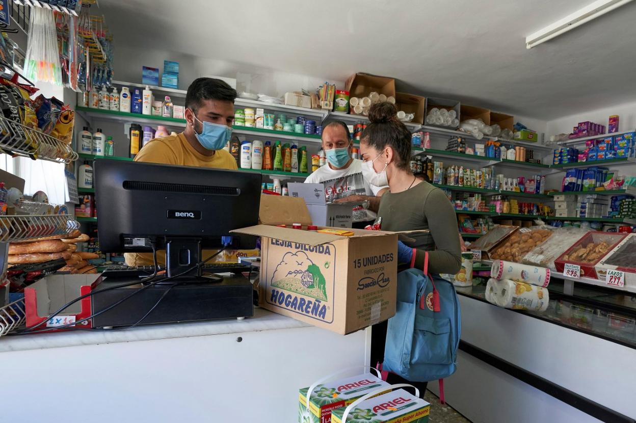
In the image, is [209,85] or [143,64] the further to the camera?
[143,64]

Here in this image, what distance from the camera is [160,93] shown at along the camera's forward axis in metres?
3.79

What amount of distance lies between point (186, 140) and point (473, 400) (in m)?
2.54

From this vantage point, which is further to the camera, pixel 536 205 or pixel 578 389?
pixel 536 205

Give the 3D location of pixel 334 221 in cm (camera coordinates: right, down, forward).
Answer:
(10, 6, 224)

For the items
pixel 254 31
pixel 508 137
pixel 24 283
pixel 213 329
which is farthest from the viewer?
pixel 508 137

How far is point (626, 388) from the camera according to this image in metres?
1.68

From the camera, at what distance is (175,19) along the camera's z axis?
3.28 m

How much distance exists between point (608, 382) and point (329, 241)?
6.17 feet

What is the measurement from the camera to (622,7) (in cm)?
286

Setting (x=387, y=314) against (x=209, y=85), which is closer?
(x=387, y=314)

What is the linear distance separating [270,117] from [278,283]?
3.22 metres

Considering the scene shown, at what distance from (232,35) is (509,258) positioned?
3.38m

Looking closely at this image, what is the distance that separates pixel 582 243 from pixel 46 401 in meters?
3.18

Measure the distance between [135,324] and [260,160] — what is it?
323 centimetres

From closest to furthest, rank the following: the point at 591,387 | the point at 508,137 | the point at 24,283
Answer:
1. the point at 24,283
2. the point at 591,387
3. the point at 508,137

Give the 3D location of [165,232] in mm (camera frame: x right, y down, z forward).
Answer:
(-429, 58, 978)

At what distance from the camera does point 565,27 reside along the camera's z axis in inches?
122

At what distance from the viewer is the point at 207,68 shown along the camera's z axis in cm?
416

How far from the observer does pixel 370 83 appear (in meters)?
4.59

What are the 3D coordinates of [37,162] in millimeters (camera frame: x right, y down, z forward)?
(-2115, -367, 2615)

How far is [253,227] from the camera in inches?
42.4

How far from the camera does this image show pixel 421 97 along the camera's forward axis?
4746mm
